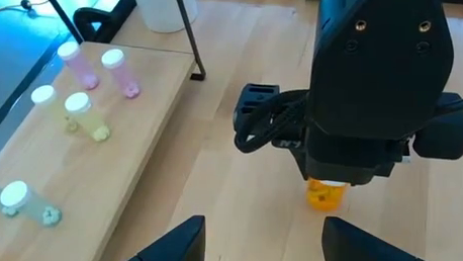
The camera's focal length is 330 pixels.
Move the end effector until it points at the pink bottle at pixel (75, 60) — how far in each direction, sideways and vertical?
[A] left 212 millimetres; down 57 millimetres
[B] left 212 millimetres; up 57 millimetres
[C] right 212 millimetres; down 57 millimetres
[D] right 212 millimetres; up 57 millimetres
[B] left 212 millimetres; up 57 millimetres
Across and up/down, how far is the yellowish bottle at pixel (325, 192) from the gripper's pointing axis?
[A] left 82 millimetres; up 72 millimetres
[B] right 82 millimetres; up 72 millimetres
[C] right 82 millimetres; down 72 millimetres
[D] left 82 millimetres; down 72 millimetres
[C] right 82 millimetres; down 72 millimetres
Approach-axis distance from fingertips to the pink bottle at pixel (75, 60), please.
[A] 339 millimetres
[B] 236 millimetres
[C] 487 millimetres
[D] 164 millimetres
[A] 339 millimetres
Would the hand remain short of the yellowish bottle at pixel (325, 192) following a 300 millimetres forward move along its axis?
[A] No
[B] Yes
[A] No
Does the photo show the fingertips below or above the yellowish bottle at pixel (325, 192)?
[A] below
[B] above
[A] below
